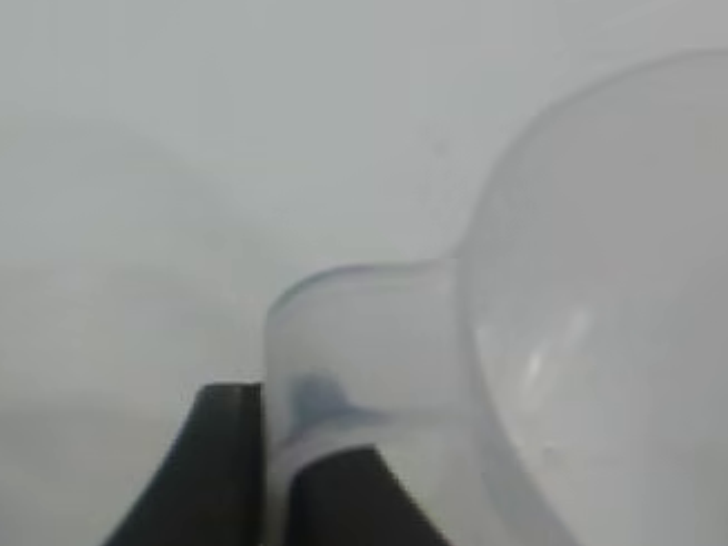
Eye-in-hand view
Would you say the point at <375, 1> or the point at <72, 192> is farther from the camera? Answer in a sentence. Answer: That's the point at <375, 1>.
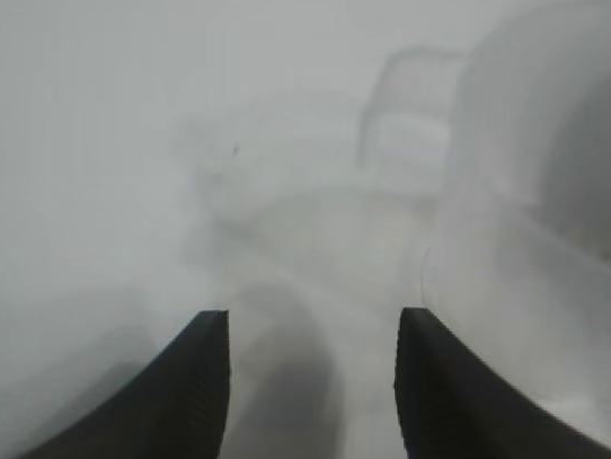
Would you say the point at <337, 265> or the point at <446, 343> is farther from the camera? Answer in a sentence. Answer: That's the point at <337, 265>.
